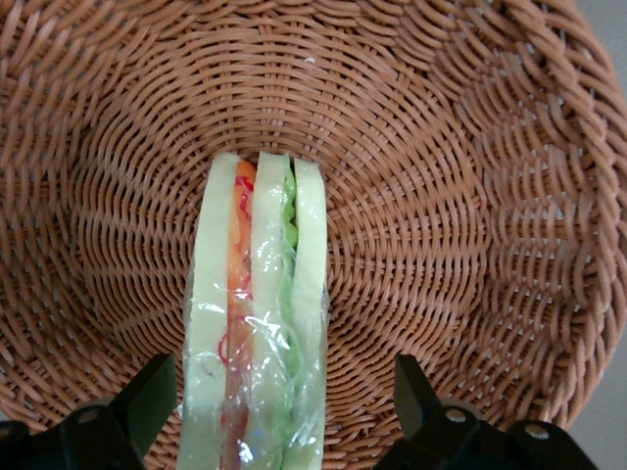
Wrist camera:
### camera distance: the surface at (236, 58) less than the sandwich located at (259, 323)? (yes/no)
No.

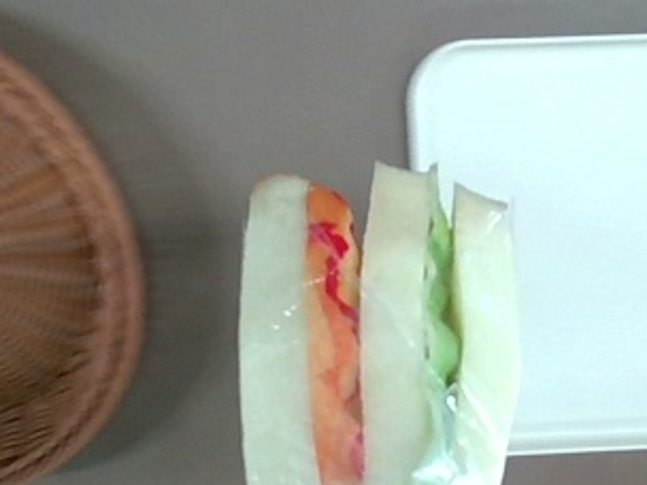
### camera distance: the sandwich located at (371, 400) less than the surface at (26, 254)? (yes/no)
Yes.

